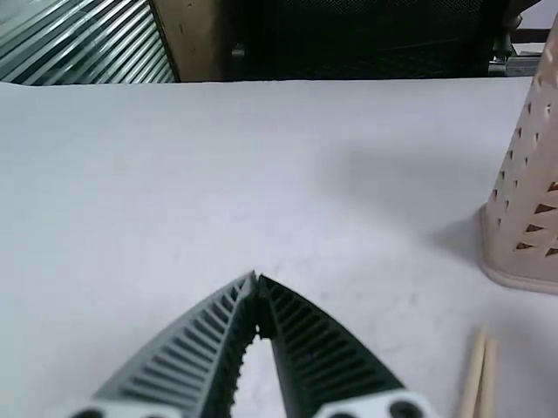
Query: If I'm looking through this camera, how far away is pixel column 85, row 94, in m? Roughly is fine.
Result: 0.54 m
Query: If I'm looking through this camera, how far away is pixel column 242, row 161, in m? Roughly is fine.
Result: 0.38 m
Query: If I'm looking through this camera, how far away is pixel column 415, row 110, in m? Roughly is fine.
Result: 0.40 m
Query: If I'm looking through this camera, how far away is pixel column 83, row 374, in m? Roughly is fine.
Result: 0.25 m
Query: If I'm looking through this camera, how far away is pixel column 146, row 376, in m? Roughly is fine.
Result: 0.09 m
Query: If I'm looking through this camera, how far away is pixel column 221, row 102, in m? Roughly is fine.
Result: 0.47 m
